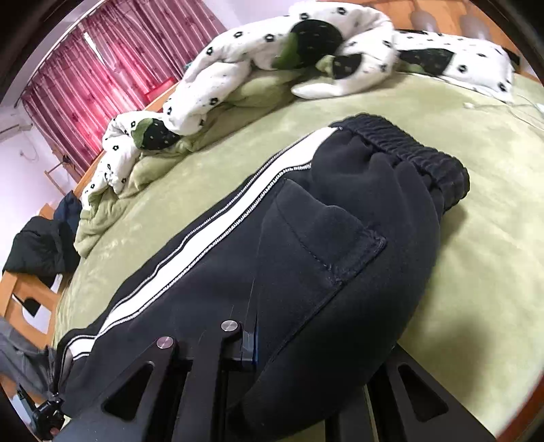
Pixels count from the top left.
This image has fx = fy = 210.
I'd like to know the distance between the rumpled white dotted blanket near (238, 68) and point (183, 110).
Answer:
That's roughly 18.3 cm.
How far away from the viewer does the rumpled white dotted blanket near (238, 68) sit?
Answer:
Somewhere near 41.9 cm.
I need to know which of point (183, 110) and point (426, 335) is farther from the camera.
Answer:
Point (183, 110), by depth.
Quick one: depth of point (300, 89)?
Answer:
Its depth is about 45.1 cm.
